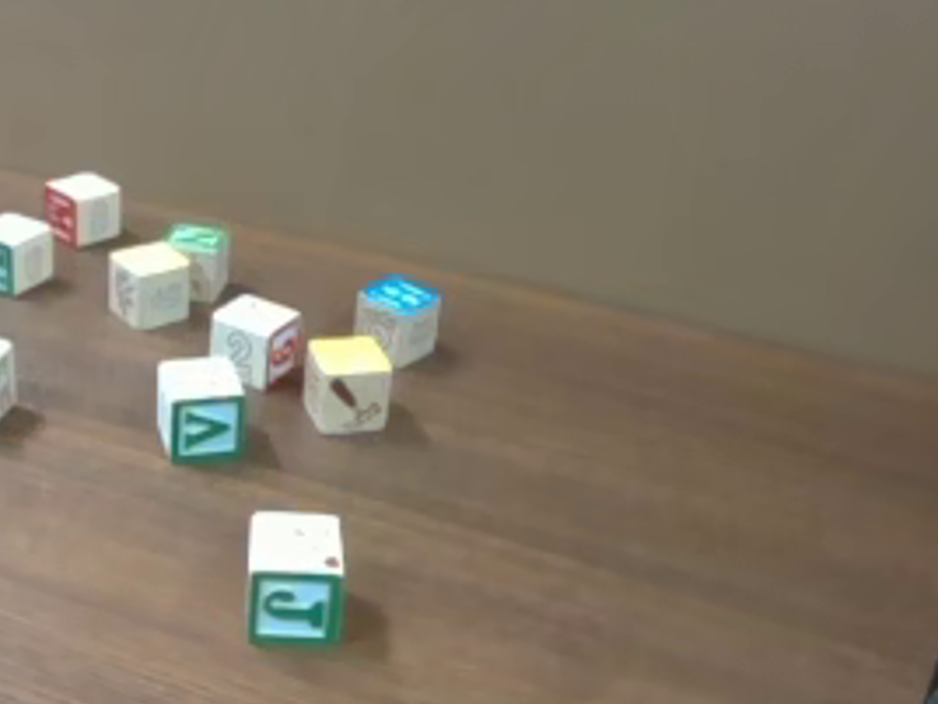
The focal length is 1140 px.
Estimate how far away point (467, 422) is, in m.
0.501
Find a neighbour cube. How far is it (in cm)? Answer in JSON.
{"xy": [253, 323], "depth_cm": 50.2}
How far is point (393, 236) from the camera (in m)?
0.657
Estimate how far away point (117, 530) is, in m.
0.407
